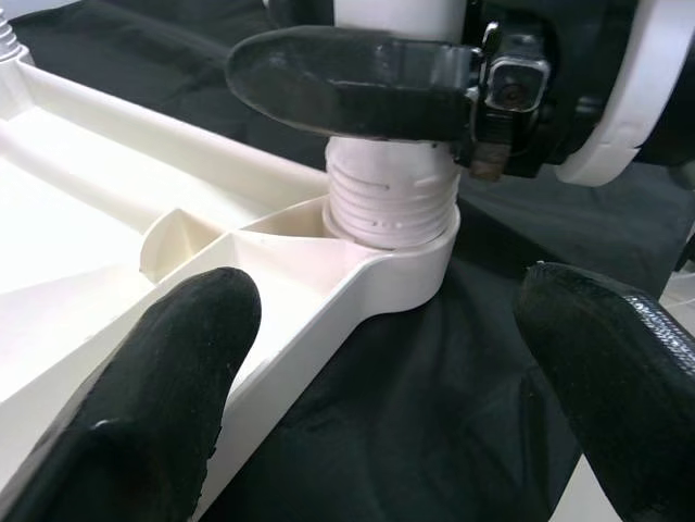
the surface at (444, 232) / the surface at (604, 300) distance (cm): 11.0
the surface at (604, 300) distance from viewpoint (cm): 7.2
depth reading for the surface at (444, 232) (cm): 18.1
point-to-point distance the surface at (452, 365)–the surface at (381, 451) (cm): 4.9
the surface at (381, 451) distance to camera (cm): 17.2
camera range to the surface at (541, 286) (cm): 9.0
distance from the surface at (541, 286) to the surface at (236, 333) (cm): 6.2
sensor-to-surface at (452, 365) distance (cm): 19.5
